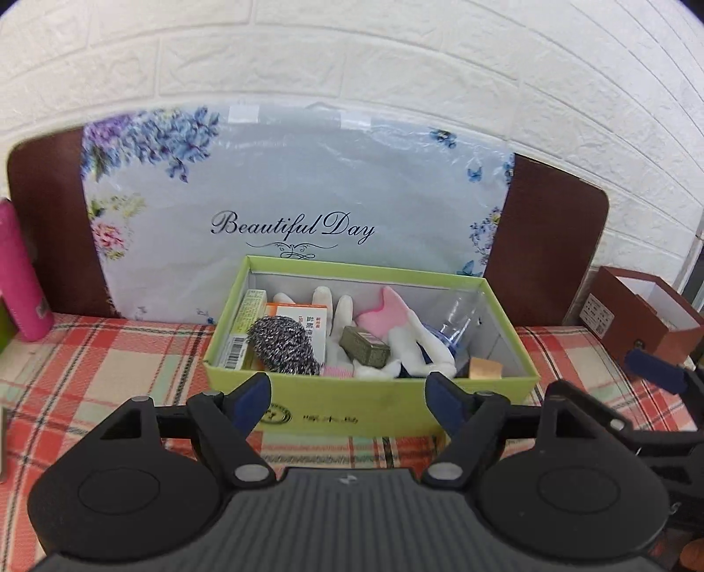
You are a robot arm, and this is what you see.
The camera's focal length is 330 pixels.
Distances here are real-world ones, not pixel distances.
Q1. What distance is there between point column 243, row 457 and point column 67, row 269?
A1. Looks like 0.431 meters.

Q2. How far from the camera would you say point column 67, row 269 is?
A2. I'd say 0.313 meters.

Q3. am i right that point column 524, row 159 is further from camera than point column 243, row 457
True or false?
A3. True

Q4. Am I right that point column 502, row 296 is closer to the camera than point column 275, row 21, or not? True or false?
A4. False

